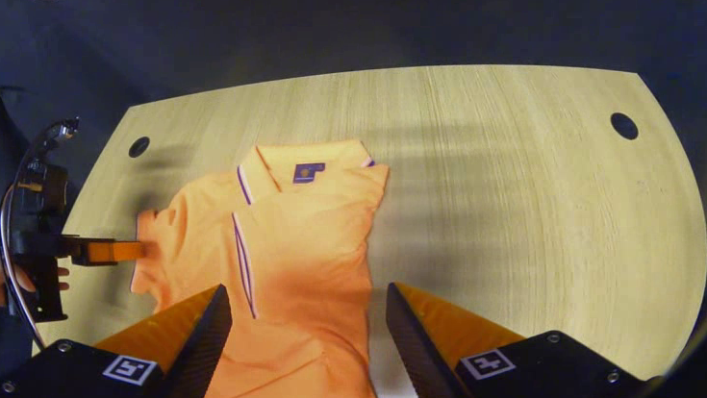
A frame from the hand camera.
<question>If I'm looking through this camera, how far away is the surface at (x=514, y=91)? Tell me briefly.</question>
<answer>402 mm, roughly.</answer>
<question>the depth at the surface at (x=102, y=32)? Tell me briefly.</question>
<answer>The camera is 324 mm from the surface at (x=102, y=32).</answer>
<question>Is the camera more than 170 mm away from the surface at (x=140, y=201)?</question>
<answer>Yes</answer>
<question>What distance is there between the surface at (x=102, y=32) and the surface at (x=140, y=201)? Tell me briefly.</question>
<answer>I get 362 mm.</answer>
<question>what is distance of the surface at (x=324, y=101) to the camera
Tell me briefly.</question>
<answer>I'd estimate 464 mm.</answer>
<question>Measure the surface at (x=105, y=322) to the surface at (x=556, y=111), straight line. Tell me briefly.</question>
<answer>I'd say 757 mm.</answer>
<question>Which object, the surface at (x=554, y=87) or the surface at (x=105, y=322), has more distance to the camera? Tell me briefly.</question>
<answer>The surface at (x=554, y=87) is the farther one.</answer>
